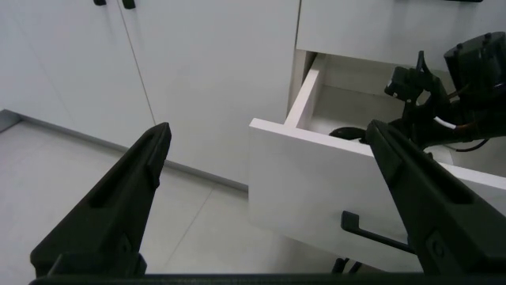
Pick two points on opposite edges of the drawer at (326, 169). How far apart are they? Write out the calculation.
Physical span ≈ 34.6 cm
Edges: (314, 61), (336, 253)
Span in the image = √((336 - 314)² + (253 - 61)²) = 193 px
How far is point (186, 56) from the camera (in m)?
0.558
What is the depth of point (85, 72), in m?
0.704
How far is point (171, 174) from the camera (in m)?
0.887
